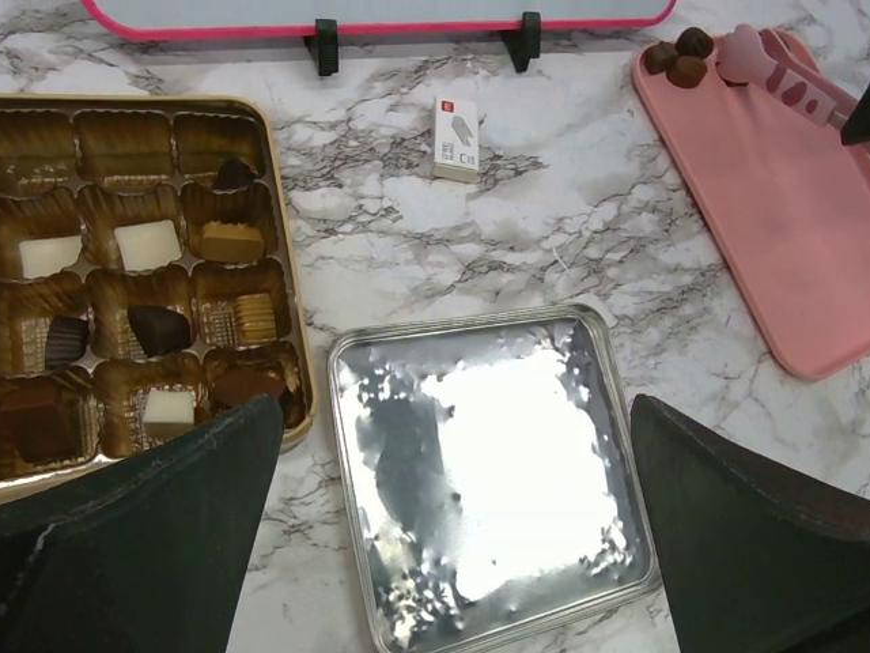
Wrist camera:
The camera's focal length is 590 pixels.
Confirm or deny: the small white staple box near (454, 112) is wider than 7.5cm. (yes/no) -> no
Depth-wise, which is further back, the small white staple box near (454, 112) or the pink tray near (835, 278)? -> the pink tray
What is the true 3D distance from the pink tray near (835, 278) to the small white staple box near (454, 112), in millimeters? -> 351mm
